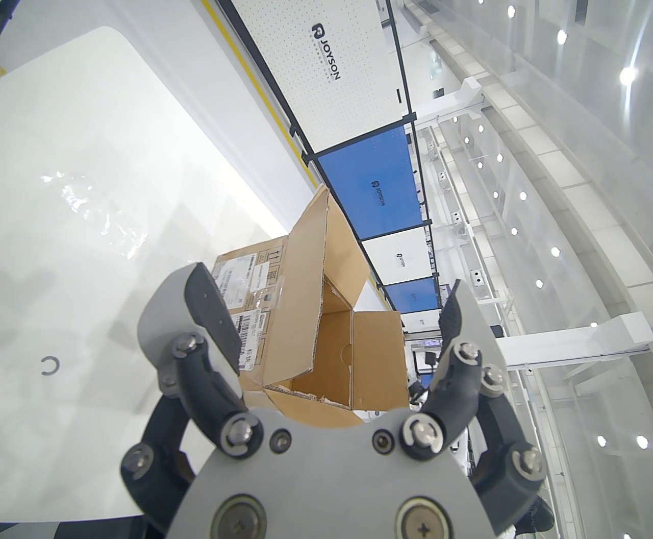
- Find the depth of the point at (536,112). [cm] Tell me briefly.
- The distance between the lens and the point at (536,112) is 508.8 centimeters.
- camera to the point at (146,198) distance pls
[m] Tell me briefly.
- The camera sees the point at (146,198) at a depth of 0.353 meters.
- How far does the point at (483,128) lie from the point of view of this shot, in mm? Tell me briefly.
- The point at (483,128) appears at a camera distance of 6306 millimeters.
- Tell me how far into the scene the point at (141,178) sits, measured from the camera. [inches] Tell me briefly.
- The distance from the camera to the point at (141,178) is 13.8 inches.
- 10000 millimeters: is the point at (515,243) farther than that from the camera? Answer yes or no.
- No
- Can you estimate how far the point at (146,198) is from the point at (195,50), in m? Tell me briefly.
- The 3D distance between the point at (195,50) and the point at (146,198) comes to 1.656 meters.
